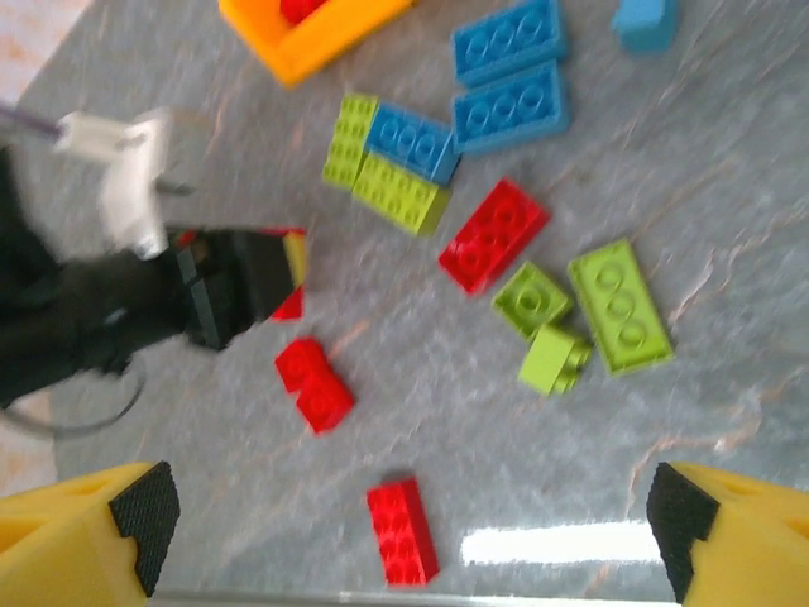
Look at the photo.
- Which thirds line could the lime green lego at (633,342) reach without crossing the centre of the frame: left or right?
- Right
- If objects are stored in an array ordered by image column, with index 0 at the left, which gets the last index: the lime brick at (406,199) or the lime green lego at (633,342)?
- The lime green lego
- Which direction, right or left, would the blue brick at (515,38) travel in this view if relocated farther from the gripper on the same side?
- Right
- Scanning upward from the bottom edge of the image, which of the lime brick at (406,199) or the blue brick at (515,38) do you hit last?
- The blue brick
